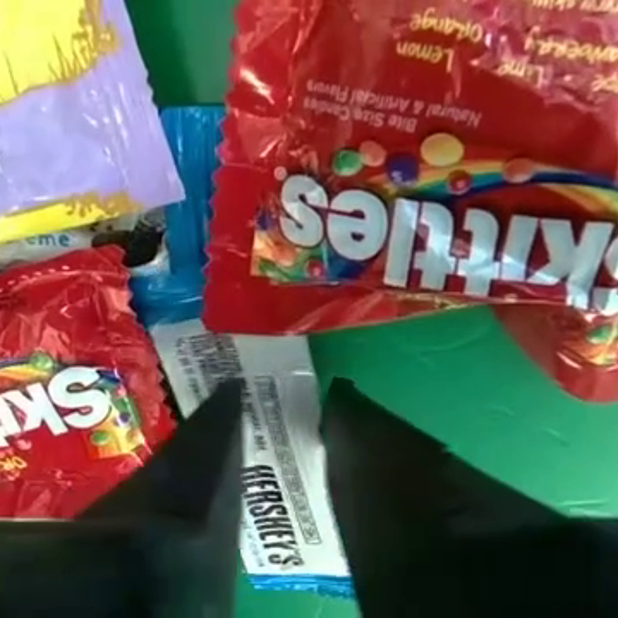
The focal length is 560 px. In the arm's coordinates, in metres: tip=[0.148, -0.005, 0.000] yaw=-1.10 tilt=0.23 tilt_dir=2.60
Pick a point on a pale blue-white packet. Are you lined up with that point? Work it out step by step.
Pale blue-white packet: pixel (268, 412)
Spot straight below the gripper: (288, 403)
Offset right in the image ≈ -0.004 m
Offset up in the image ≈ -0.003 m
Image right, in the arm's axes = (cos(yaw), sin(yaw)) = (cos(-1.10), sin(-1.10)) = (0.454, -0.891)
Image up, in the arm's axes = (-sin(yaw), cos(yaw)) = (0.891, 0.454)
Move = offset right · image right + offset up · image up = -0.004 · (0.454, -0.891) + (-0.003) · (0.891, 0.454) = (-0.004, 0.002) m
Goal = tip + move = (0.148, -0.005) + (-0.004, 0.002) = (0.144, -0.003) m
Length of the move = √((-0.004)² + 0.002²) = 0.004 m
Lined up (within 0.02 m)? 0.004 < 0.02, so yes
